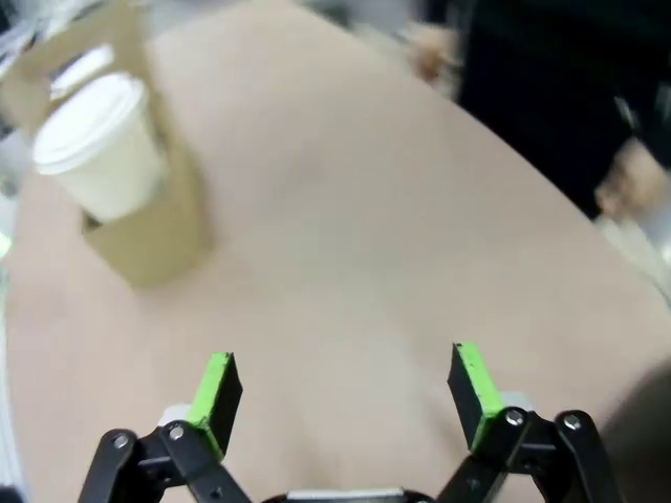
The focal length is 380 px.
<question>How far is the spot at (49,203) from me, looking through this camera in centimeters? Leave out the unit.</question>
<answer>42.4</answer>
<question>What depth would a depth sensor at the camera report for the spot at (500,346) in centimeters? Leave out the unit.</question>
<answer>26.2</answer>
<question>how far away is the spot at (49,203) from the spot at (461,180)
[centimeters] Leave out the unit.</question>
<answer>52.6</answer>
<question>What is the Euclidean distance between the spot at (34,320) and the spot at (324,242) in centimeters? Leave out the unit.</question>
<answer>33.2</answer>
